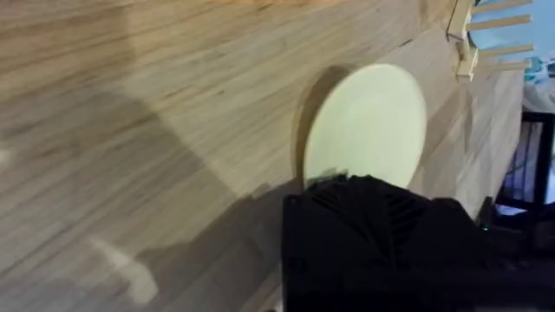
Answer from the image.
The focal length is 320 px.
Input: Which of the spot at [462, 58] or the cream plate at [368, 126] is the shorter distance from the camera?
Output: Depth-wise, of the spot at [462, 58] and the cream plate at [368, 126], the nearer is the cream plate at [368, 126].
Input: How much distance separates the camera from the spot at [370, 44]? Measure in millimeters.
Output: In camera coordinates, the spot at [370, 44] has a depth of 234 mm.
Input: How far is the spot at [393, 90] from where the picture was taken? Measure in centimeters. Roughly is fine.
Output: The estimated depth of the spot at [393, 90] from the camera is 20 cm.
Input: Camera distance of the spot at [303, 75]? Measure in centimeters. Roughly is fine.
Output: The spot at [303, 75] is at a depth of 18 cm.
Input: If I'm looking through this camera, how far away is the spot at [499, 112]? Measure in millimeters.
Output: Relative to the camera, the spot at [499, 112] sits at a depth of 632 mm.
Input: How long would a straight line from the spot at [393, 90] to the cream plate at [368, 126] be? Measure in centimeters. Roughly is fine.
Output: The real-world distance between the spot at [393, 90] and the cream plate at [368, 126] is approximately 3 cm.
